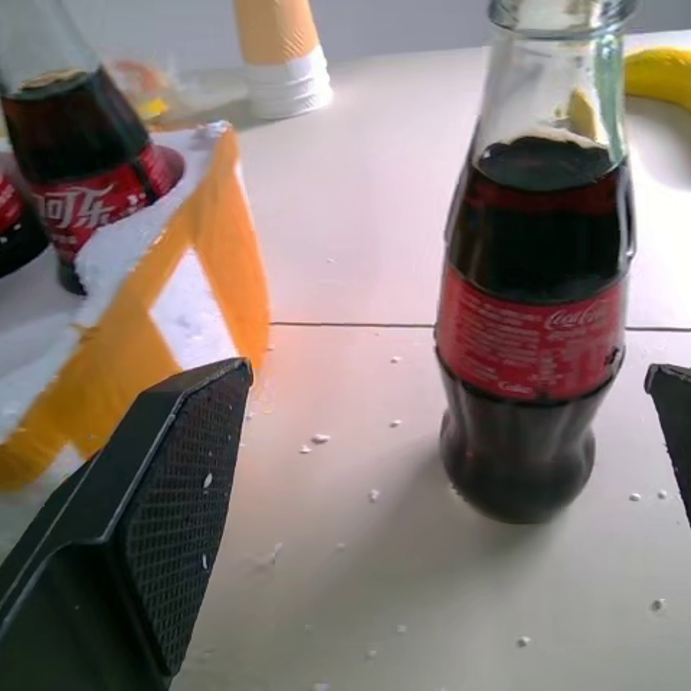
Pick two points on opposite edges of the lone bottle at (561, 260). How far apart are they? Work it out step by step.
Actual size ≈ 4.6 cm
Endpoints: (445, 248), (629, 268)
Size in pixels = √((629 - 445)² + (268 - 248)²) = 185 px
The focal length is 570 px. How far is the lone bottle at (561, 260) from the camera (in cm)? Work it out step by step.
Depth = focal length × actual size / size in pixels = 570 × 4.6 / 185 = 14.2 cm
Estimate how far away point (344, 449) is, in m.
0.240
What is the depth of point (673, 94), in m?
0.408
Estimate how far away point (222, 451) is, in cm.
8.7
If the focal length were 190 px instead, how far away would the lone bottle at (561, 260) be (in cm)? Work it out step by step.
Depth = focal length × actual size / size in pixels = 190 × 4.6 / 185 = 4.7 cm
